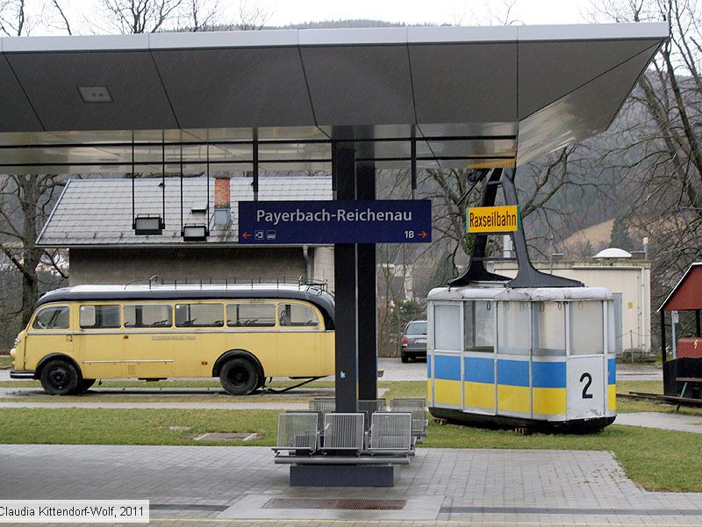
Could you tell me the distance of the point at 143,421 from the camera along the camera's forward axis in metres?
19.6

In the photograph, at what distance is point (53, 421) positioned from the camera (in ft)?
64.4

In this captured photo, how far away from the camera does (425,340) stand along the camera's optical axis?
1544 inches

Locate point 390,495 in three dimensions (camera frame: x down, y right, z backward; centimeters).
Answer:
(248, 42, -1126)

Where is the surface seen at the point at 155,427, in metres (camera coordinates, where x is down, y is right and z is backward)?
(2.87, -3.43, -18.54)

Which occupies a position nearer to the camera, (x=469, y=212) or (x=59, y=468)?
(x=59, y=468)

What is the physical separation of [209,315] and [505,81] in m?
17.3

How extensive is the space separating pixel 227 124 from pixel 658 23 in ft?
15.1

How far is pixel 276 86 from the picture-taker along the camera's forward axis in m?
10.9

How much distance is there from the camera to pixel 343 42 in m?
10.4

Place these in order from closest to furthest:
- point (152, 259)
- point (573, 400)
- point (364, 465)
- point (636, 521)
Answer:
point (636, 521) → point (364, 465) → point (573, 400) → point (152, 259)

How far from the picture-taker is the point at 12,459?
47.0 ft

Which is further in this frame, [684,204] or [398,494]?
[684,204]

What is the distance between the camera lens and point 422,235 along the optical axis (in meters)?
11.5

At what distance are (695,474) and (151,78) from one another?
7606 millimetres

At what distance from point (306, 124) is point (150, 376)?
16.9 meters

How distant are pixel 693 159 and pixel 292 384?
1586 centimetres

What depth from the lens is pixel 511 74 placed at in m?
10.6

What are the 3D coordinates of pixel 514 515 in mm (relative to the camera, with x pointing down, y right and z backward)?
(2409, 1568, -10071)

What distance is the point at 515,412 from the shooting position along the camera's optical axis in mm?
16510

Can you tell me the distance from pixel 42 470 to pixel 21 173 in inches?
166

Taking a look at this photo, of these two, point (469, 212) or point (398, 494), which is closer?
point (398, 494)

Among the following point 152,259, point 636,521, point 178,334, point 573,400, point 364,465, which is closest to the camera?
point 636,521
